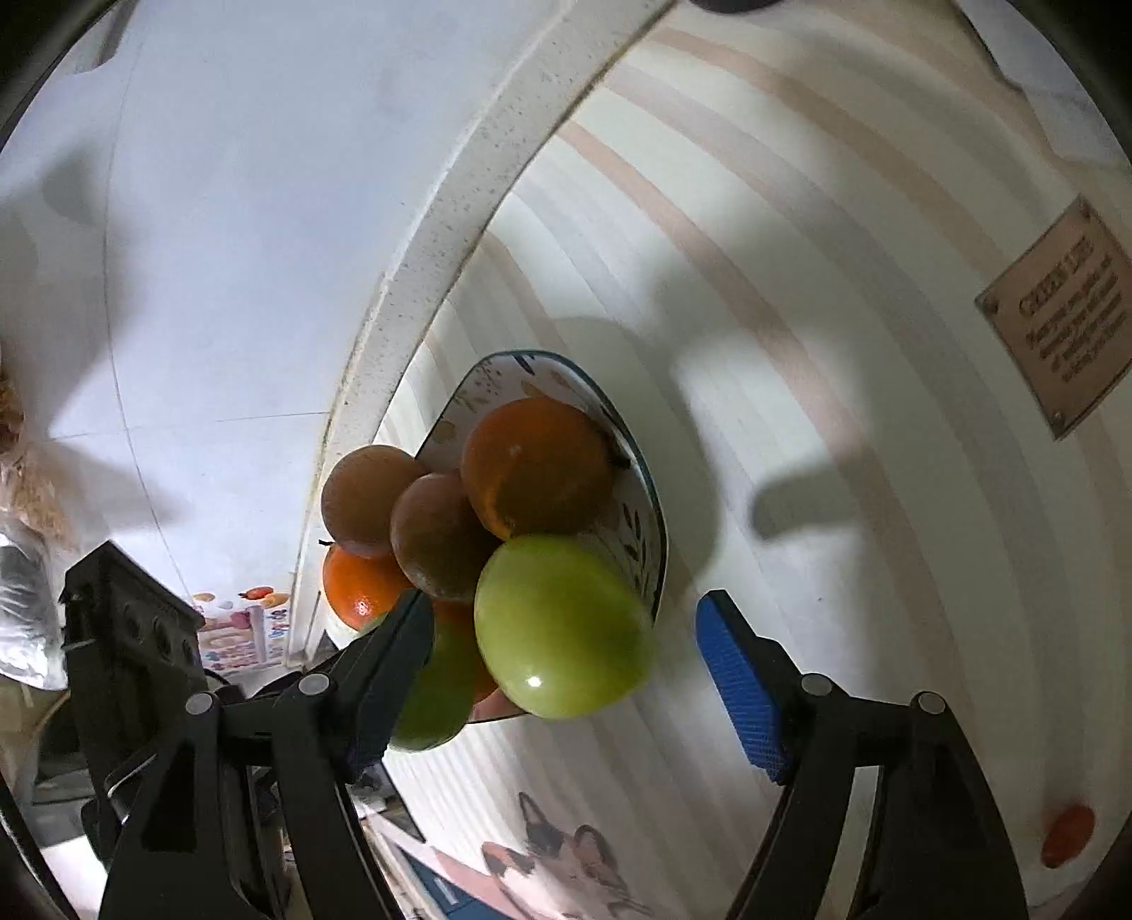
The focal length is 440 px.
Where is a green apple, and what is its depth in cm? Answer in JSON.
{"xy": [563, 627], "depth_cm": 12.6}
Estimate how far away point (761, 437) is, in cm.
14.3
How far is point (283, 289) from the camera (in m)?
0.215
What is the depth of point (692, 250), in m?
0.152
